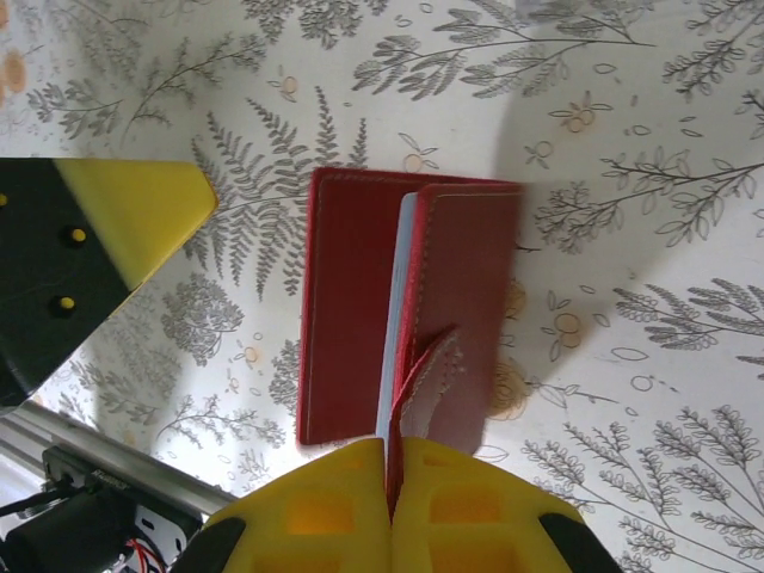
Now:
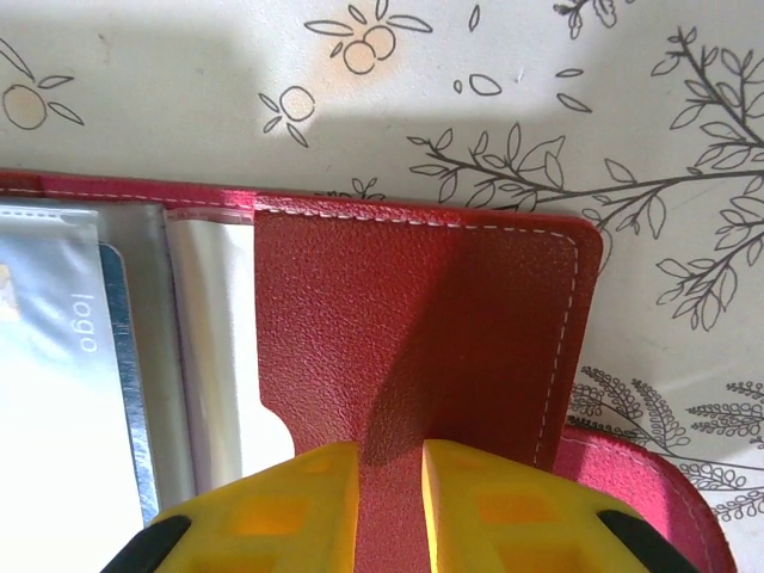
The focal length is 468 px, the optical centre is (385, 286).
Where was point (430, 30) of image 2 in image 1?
[611, 109]
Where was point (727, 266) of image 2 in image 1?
out of view
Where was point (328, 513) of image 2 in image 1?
on the gripper
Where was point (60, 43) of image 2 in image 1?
[433, 134]
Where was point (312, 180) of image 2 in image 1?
[549, 185]
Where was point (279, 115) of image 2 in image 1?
[534, 155]
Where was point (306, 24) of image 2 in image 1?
[549, 113]
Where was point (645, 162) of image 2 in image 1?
[737, 158]
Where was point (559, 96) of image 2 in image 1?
[683, 130]
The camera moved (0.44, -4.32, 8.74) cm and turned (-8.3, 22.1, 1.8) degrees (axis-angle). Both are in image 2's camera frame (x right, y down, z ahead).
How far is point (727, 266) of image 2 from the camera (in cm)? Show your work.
Match in image 1: out of view, so can't triangulate
Estimated depth ≈ 7.7 cm
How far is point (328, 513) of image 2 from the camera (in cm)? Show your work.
Match in image 1: it moves with the camera, so can't triangulate
Estimated depth ≈ 6.4 cm
